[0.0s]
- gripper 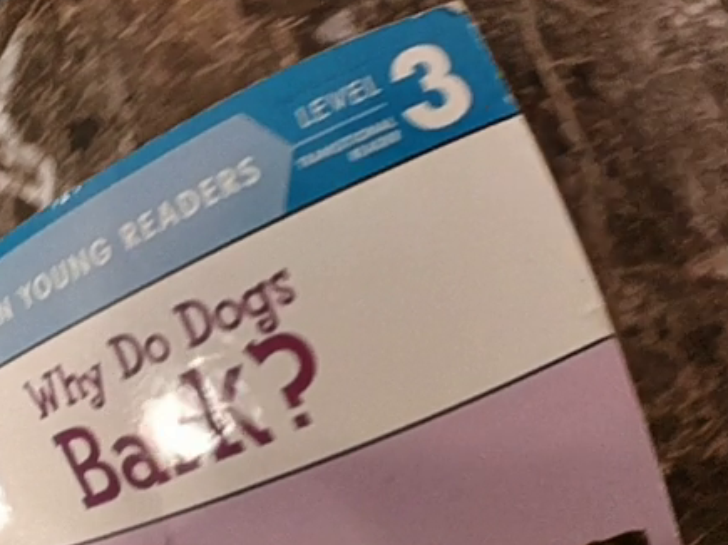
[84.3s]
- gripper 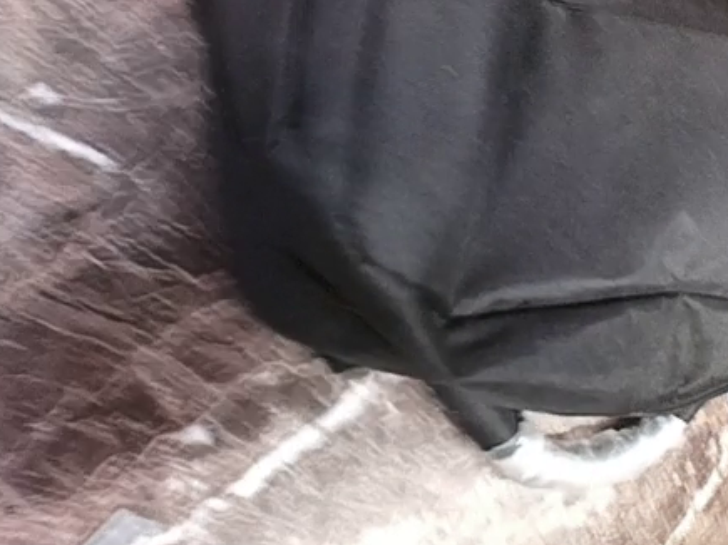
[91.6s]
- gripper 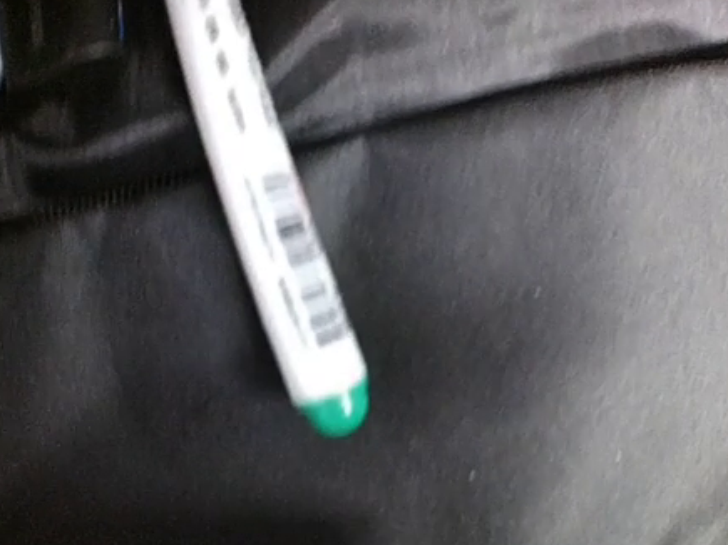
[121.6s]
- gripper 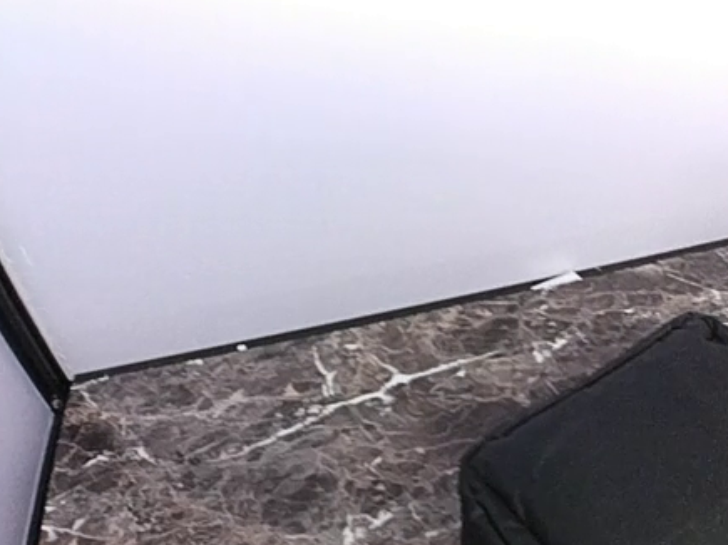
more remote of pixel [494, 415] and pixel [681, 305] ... pixel [681, 305]
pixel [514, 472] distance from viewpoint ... 0.33 metres
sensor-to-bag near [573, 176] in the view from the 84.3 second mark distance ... 0.15 metres
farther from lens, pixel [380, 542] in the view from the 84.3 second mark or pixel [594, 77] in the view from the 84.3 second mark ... pixel [380, 542] in the view from the 84.3 second mark
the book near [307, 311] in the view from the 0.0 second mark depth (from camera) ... 0.10 metres
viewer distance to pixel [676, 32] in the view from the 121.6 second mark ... 0.50 metres
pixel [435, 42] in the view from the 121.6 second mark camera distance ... 0.48 metres
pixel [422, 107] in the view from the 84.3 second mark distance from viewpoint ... 0.15 metres
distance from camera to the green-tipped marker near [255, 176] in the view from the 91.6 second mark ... 0.08 metres
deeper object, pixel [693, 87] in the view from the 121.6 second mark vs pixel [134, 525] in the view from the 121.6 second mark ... pixel [693, 87] in the view from the 121.6 second mark
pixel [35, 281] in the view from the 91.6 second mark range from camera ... 0.08 metres
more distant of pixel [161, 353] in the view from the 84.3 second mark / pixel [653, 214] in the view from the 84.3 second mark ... pixel [161, 353] in the view from the 84.3 second mark
